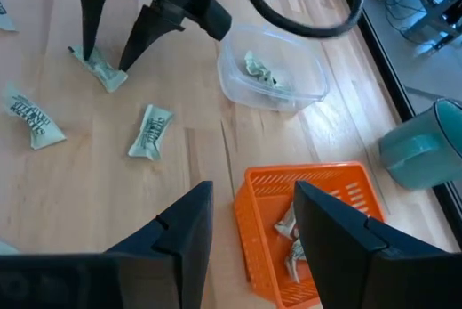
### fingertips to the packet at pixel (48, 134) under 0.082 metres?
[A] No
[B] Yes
A

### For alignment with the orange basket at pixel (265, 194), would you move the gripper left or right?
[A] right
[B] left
A

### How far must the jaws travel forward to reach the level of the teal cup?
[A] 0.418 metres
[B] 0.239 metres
B

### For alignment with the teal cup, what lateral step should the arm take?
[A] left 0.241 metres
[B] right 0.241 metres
B

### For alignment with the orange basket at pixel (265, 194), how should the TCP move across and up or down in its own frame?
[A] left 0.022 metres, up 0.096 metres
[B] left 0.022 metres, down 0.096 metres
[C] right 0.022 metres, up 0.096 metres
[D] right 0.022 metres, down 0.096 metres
D

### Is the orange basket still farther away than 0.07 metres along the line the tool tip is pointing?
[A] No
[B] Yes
B

